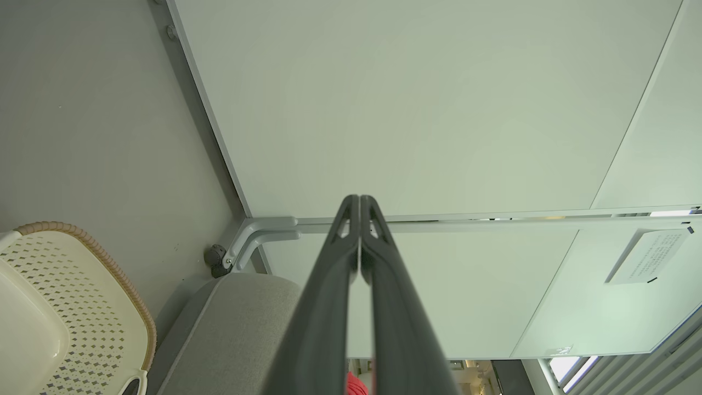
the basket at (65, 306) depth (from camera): 401 mm
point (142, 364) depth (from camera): 423 mm
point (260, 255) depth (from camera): 1050 mm
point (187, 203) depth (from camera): 768 mm
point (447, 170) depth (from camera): 824 mm
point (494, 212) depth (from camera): 905 mm
